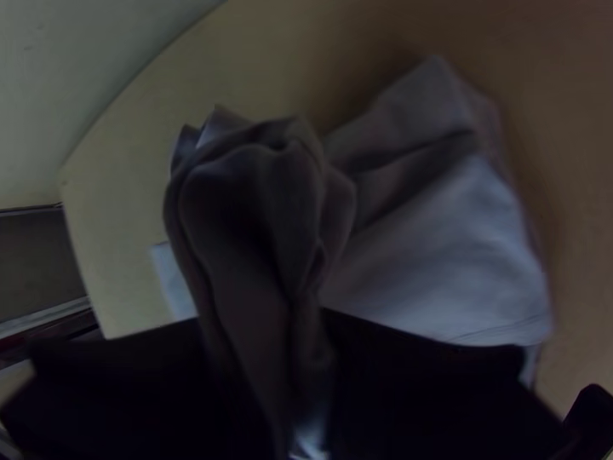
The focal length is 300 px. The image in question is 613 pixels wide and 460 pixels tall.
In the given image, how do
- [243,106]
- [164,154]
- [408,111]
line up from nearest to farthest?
[408,111]
[243,106]
[164,154]

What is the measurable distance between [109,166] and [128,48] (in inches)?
5.75

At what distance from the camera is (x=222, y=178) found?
0.079 meters

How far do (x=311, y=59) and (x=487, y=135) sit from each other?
5.72 inches

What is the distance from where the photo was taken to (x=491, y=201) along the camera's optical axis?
0.154 meters

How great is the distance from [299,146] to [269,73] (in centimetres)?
17.8

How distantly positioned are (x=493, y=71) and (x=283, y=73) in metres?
0.168

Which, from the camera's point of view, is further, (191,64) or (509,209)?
(191,64)

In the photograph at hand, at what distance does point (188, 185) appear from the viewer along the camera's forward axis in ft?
0.252

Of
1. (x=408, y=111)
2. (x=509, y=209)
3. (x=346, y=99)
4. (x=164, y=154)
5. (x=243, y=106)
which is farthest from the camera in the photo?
(x=164, y=154)

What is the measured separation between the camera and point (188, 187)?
3.02 inches

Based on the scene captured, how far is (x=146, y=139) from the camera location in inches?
10.61

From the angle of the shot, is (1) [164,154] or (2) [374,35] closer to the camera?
(2) [374,35]

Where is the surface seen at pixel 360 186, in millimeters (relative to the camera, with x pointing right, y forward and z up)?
(32, 168, 25)

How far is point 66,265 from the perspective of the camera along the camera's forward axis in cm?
47.9

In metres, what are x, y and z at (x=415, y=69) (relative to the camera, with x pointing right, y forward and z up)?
(0.082, 0.180, 0.115)

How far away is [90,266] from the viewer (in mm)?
333

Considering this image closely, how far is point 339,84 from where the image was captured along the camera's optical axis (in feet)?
0.666

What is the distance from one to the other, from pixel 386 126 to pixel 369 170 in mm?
40

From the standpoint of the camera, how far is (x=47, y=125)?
0.251 metres

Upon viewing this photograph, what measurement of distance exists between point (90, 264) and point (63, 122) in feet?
0.671

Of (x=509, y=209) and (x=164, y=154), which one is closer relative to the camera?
(x=509, y=209)

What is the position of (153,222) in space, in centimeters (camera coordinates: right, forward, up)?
(-15.6, 27.4, 0.8)
